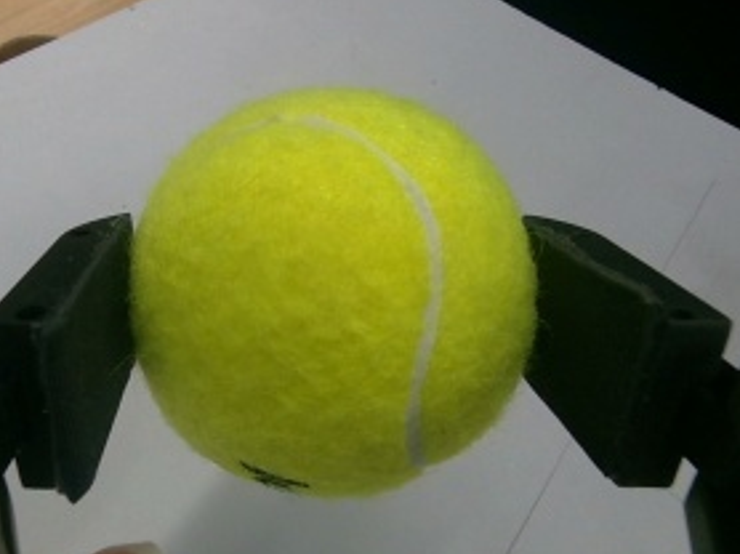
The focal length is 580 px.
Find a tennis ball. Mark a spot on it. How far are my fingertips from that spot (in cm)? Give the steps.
Where the fingertips would meet: at (312, 281), depth ≈ 10.8 cm
Tennis ball: at (331, 267), depth ≈ 8.0 cm
Forward = object depth − fingertip depth = 8.0 − 10.8 = -2.8 cm
Right of the fingertips ≈ 0.1 cm
Down from the fingertips ≈ -0.1 cm
Total distance = √(forward² + right² + down²) = √((-2.8)² + 0.1² + (-0.1)²) = 2.8 cm
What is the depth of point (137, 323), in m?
0.100
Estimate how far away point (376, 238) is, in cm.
8.0
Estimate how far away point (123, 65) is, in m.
0.290
